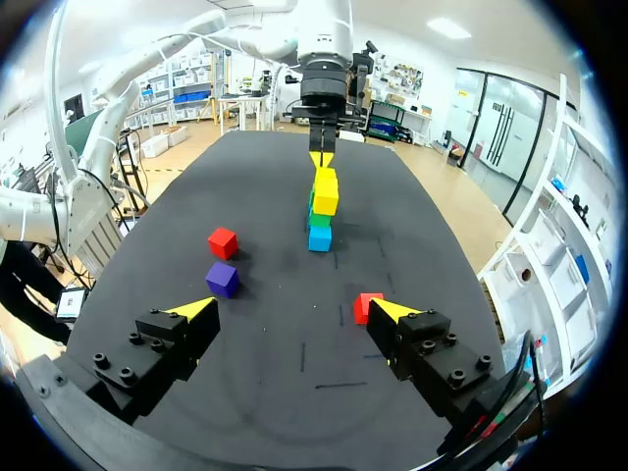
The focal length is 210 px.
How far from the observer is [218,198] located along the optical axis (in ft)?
1.297

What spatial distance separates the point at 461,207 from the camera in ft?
6.676

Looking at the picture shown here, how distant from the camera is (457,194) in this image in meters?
2.279

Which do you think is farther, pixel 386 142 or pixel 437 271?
pixel 386 142

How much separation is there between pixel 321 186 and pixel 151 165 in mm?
2781

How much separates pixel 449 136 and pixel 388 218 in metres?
5.205

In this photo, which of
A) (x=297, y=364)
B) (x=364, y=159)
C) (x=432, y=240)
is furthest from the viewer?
(x=364, y=159)

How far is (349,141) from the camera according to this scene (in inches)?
29.47

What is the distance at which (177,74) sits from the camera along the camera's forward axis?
9.540 ft

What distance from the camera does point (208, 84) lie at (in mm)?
3295

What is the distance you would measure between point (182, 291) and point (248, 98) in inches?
84.64

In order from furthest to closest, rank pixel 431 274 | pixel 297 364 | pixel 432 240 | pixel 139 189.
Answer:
pixel 139 189, pixel 432 240, pixel 431 274, pixel 297 364

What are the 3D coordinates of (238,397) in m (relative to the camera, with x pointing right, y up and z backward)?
(-0.063, -0.173, -0.152)

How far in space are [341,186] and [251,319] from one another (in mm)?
358

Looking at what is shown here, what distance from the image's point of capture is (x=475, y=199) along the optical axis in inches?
90.27

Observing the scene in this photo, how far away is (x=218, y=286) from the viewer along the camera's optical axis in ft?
0.738

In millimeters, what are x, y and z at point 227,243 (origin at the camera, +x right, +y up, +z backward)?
(-101, -21, -274)

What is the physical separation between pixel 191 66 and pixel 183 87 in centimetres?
61.3

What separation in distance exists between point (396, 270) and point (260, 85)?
2261 millimetres

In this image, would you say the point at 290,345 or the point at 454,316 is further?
the point at 454,316

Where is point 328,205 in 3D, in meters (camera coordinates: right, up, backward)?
(0.037, 0.031, -0.281)

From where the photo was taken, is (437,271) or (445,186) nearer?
(437,271)

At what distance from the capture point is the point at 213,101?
3371mm
